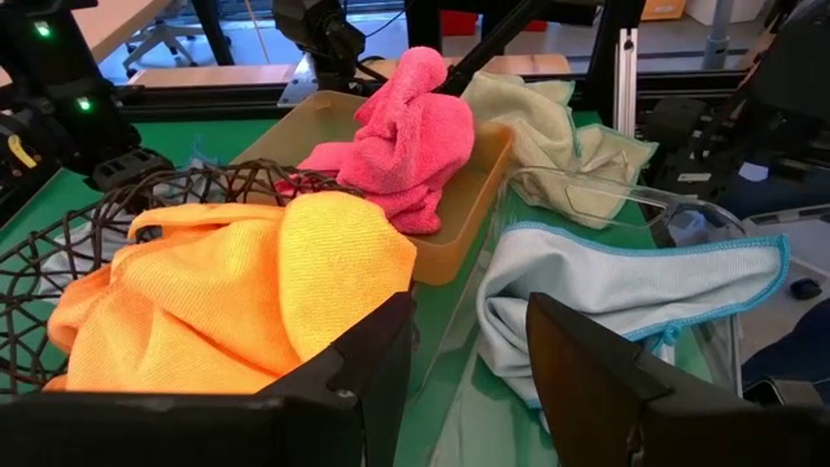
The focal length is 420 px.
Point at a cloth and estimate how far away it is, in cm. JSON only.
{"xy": [217, 302], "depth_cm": 24.4}
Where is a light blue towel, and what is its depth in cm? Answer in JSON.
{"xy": [650, 292], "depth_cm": 28.9}
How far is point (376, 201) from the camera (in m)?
0.413
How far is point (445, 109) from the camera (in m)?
0.415
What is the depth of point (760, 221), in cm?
88.5
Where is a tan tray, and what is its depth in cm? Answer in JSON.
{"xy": [318, 122], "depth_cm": 52.0}
